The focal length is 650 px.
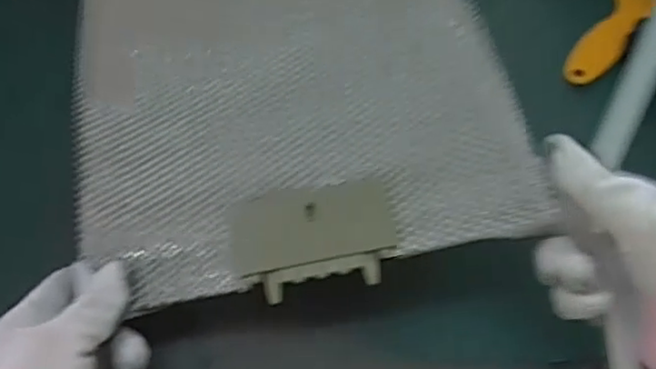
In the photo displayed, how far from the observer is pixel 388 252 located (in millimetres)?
341

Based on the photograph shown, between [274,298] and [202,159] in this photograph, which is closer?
[274,298]

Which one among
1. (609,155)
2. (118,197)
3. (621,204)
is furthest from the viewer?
(118,197)

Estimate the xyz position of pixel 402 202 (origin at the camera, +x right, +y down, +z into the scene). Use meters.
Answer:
(0.041, 0.010, 0.359)

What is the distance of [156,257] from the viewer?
13.93 inches

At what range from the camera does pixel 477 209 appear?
1.147ft

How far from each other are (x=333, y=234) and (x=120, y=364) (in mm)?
125

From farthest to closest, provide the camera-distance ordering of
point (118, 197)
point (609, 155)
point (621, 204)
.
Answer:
point (118, 197), point (609, 155), point (621, 204)

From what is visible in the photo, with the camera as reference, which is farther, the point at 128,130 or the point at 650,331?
the point at 128,130

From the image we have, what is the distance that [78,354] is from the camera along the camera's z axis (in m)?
0.29

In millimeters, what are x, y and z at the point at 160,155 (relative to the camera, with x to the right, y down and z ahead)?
(-99, -17, 385)

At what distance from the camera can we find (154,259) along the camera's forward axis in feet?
1.16

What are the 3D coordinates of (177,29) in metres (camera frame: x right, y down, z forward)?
(-0.125, -0.128, 0.541)

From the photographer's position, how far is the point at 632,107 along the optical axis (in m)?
0.33

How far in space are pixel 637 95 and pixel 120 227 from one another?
279mm

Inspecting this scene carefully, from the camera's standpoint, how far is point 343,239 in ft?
1.15

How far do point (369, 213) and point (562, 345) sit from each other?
6.40 inches

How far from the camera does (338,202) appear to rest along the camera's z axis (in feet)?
1.18

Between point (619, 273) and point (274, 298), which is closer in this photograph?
point (619, 273)

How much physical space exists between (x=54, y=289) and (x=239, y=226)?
0.10m

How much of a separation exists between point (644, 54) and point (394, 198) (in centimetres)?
14.7

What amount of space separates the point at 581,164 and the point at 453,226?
0.246 feet

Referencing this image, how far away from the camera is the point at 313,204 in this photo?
35.9cm
